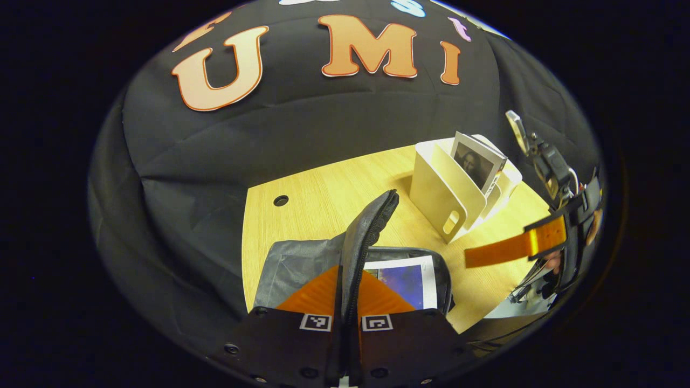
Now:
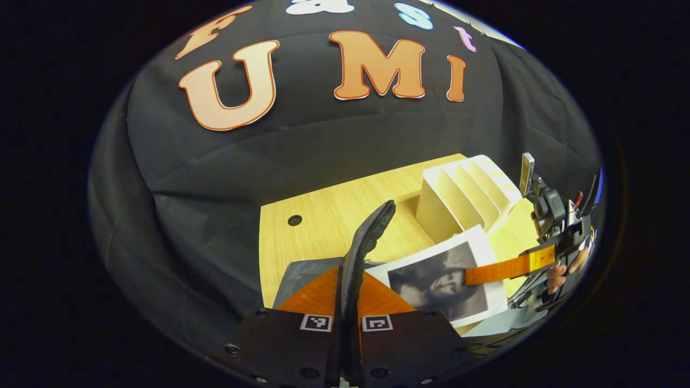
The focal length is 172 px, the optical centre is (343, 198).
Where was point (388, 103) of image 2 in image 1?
[379, 81]
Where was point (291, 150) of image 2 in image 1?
[277, 127]
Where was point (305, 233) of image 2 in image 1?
[291, 213]
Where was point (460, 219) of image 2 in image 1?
[459, 196]
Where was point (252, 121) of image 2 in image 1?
[237, 99]
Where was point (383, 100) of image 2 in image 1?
[373, 78]
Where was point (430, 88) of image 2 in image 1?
[423, 69]
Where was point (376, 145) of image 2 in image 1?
[367, 123]
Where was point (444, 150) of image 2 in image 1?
[439, 133]
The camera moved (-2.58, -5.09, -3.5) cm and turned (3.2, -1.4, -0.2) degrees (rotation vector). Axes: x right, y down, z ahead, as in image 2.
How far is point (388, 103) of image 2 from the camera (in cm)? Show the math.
In image 1: (379, 81)
Lens distortion: too large to triangulate
Estimated depth ~ 52.9 cm
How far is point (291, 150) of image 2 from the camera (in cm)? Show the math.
In image 1: (277, 127)
Lens distortion: too large to triangulate
Estimated depth ~ 57.0 cm
